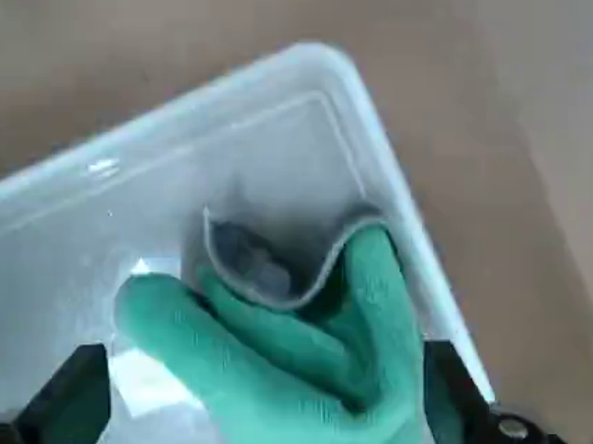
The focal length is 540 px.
Query: In the camera's picture, would you move the gripper up or down to point at the green cloth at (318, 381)?
Result: Down, in the camera frame.
Query: How far is it, along the gripper's heading, from the fingertips to the green cloth? I need it in centimetres. Roughly is fine.
Result: 5 centimetres or so.
